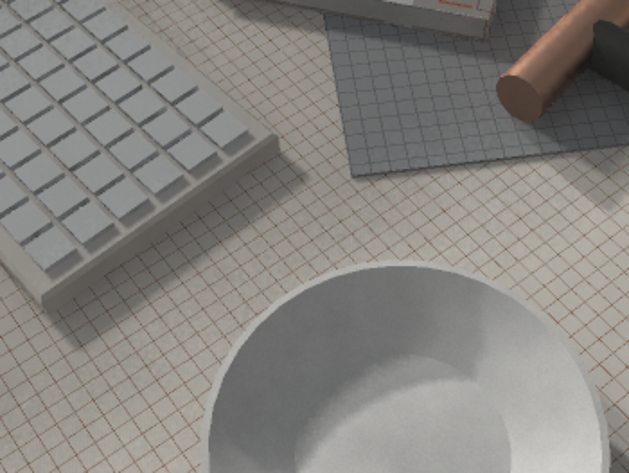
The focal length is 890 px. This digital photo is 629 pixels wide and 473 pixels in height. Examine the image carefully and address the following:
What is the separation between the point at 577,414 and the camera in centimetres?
32.6

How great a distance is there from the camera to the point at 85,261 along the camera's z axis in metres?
0.38

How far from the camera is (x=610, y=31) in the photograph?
42.7 cm

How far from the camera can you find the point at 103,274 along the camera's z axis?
39.2cm

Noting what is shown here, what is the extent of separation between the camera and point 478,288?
0.35 meters

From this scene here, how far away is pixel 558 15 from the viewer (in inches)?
18.53

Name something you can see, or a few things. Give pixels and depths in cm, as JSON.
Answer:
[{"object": "keyboard", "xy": [6, 67], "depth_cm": 44.9}, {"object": "plate", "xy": [405, 455], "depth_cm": 33.7}]

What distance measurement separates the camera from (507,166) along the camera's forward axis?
16.47 inches
